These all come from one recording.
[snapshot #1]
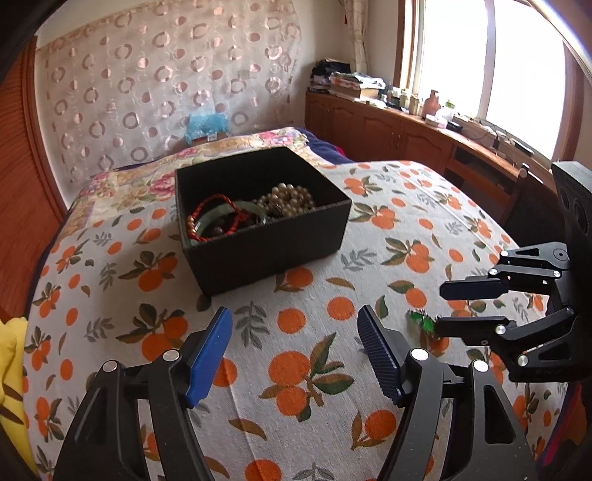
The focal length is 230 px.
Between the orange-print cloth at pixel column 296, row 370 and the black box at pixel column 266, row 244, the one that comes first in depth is the orange-print cloth.
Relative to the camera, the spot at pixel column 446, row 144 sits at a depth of 95.7 centimetres.
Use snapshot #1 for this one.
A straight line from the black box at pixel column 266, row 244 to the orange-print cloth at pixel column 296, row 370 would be 8.8 centimetres long.
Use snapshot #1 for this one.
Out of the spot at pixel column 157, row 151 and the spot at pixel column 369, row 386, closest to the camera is the spot at pixel column 369, row 386.
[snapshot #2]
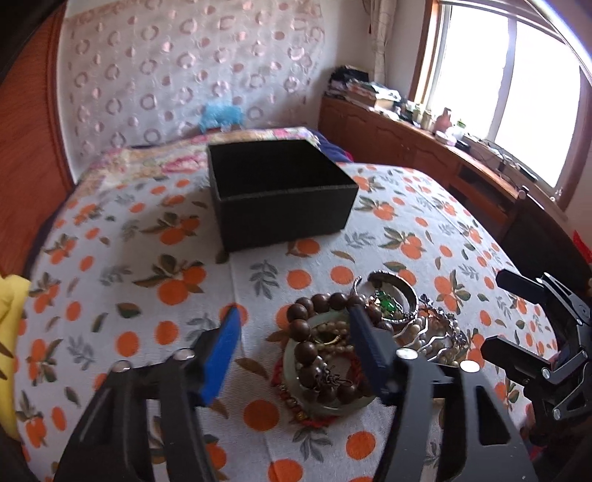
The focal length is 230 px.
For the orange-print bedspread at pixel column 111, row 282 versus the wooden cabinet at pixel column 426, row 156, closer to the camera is the orange-print bedspread.
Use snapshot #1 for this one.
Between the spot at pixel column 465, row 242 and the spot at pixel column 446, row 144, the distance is 112.2 centimetres.
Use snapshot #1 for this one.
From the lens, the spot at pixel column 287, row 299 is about 17.2 centimetres away.
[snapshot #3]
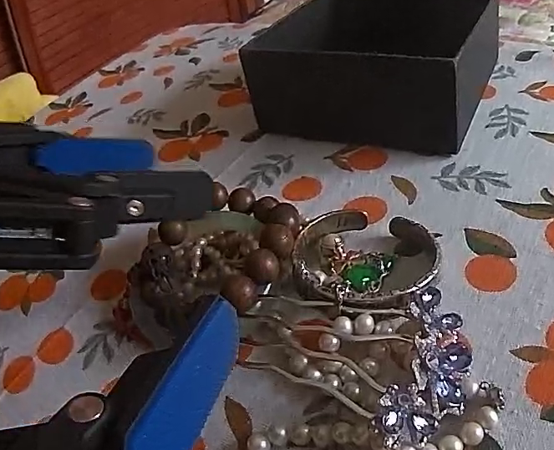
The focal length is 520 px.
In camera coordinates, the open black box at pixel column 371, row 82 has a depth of 25.2 centimetres.
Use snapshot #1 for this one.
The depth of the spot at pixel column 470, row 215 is 27.7 centimetres.
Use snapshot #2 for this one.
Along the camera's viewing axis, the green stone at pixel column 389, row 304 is 17.2 centimetres out.
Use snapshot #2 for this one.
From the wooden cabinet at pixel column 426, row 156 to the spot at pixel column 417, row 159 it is 7.7 centimetres.
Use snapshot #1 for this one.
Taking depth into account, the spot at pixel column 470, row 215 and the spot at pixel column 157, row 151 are 210.2 centimetres apart.
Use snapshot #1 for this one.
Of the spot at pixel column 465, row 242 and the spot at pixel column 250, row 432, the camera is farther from the spot at pixel column 465, row 242.
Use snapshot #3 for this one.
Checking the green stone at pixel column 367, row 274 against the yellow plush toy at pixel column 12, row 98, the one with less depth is the green stone.
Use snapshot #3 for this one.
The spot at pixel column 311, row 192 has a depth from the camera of 26.4 centimetres.
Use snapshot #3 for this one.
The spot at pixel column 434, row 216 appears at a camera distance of 22.9 centimetres.
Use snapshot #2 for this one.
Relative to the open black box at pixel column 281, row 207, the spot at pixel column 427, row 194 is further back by 16.5 centimetres.
